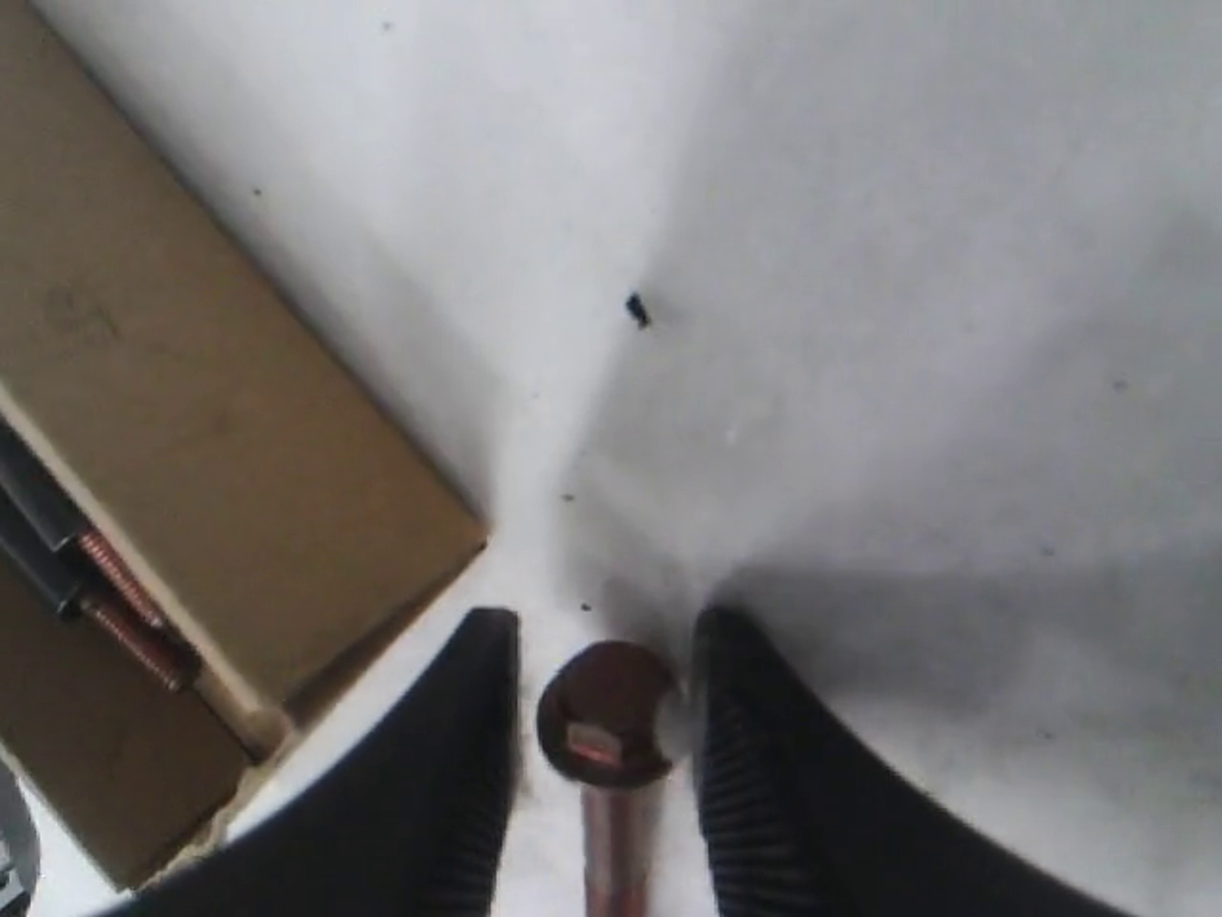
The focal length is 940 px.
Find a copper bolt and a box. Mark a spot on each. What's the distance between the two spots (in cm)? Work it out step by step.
Copper bolt: pixel (167, 660), depth ≈ 22.7 cm
Box: pixel (273, 511), depth ≈ 12.3 cm
Difference in the image plane ≈ 7.8 cm
Depth difference = 22.7 - 12.3 = 10.4 cm
Straight-line distance = √(difference in the image plane² + depth difference²) = √(7.8² + 10.4²) = 13.0 cm
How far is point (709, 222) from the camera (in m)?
0.10
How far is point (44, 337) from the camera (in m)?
0.12
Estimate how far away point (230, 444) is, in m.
0.12
